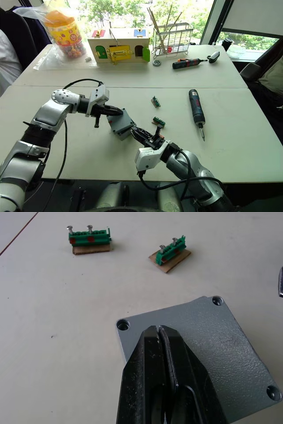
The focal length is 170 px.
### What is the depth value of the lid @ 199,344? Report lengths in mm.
106

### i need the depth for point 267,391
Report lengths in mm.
98

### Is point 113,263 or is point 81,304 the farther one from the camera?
point 113,263

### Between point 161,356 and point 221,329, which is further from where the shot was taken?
point 221,329

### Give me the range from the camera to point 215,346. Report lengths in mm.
106

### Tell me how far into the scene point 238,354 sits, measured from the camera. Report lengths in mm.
104

